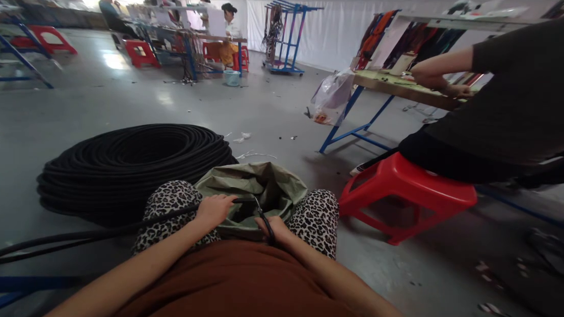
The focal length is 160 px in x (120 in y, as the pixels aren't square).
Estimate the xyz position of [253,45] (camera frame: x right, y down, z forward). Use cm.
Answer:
(-113.8, -597.1, 596.6)

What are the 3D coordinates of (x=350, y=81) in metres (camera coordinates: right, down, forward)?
(0.378, -0.571, 0.861)

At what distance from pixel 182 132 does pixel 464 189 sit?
1.34 metres

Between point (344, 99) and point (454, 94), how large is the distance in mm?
475

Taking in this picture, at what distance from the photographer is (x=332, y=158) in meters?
1.40

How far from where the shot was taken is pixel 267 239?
42.6 centimetres

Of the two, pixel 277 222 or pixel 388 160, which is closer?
pixel 277 222

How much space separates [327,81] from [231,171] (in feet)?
2.61

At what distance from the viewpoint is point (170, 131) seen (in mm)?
890

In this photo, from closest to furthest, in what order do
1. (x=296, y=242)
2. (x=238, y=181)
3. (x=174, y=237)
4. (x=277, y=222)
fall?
(x=174, y=237), (x=296, y=242), (x=277, y=222), (x=238, y=181)

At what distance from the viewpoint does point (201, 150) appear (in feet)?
2.73

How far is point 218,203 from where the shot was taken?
0.41 metres

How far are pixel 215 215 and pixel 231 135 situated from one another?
1.17 meters

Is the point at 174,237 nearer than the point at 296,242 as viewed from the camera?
Yes

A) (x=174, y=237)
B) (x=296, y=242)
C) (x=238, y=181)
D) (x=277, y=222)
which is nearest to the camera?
(x=174, y=237)

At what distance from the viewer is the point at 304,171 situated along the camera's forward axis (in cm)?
122.1

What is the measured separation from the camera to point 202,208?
40.0 centimetres

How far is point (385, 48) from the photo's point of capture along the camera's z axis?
1.01 m

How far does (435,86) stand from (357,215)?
0.85 meters

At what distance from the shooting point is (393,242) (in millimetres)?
926

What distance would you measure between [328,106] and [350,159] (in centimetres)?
67.4

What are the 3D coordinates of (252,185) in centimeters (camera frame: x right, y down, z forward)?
(-15.1, 17.9, 83.8)
